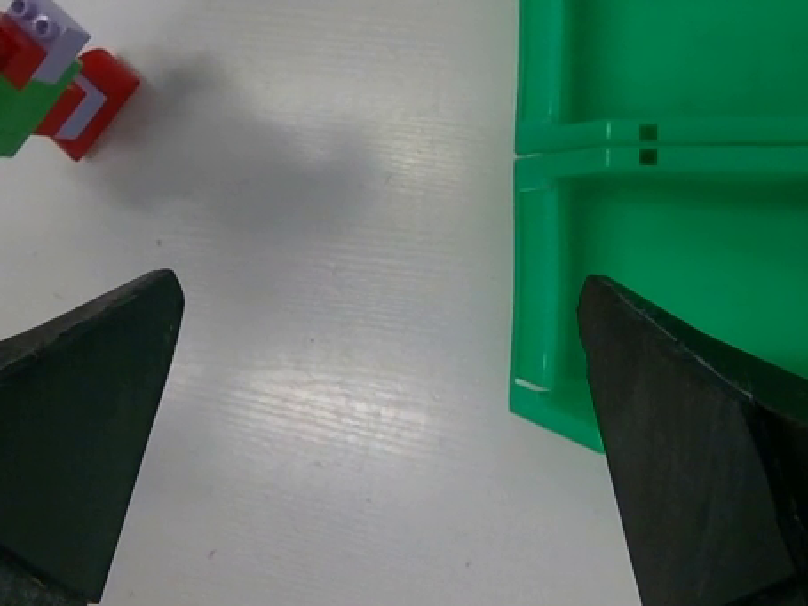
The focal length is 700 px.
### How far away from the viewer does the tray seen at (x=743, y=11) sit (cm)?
It's 33.1 cm away.

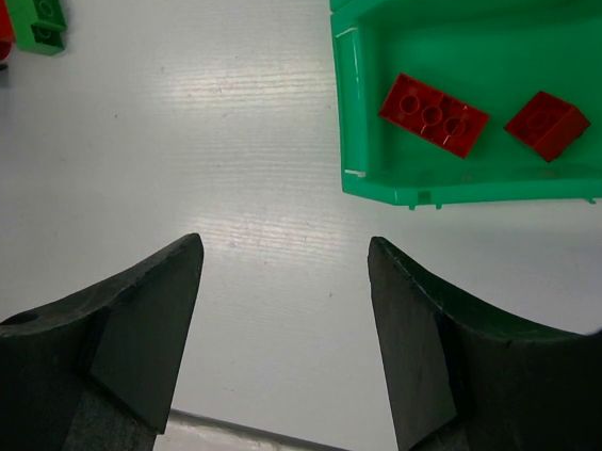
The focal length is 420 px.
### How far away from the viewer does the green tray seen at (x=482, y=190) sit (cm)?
It's 21.4 cm away.

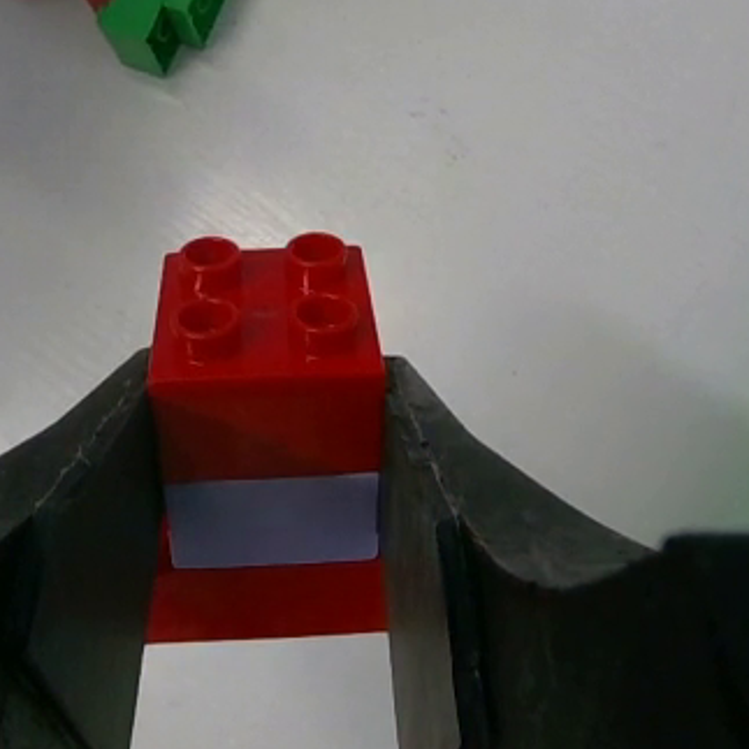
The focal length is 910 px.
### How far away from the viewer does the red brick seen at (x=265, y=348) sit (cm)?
It's 12.9 cm away.

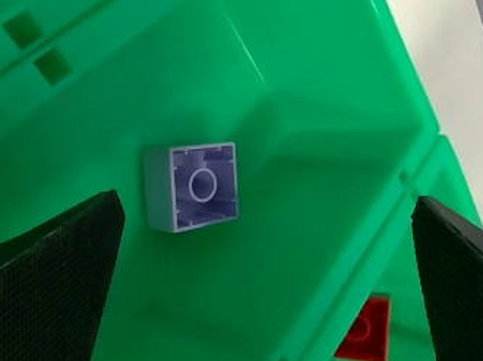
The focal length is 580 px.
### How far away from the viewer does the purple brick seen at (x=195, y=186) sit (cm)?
It's 22.5 cm away.

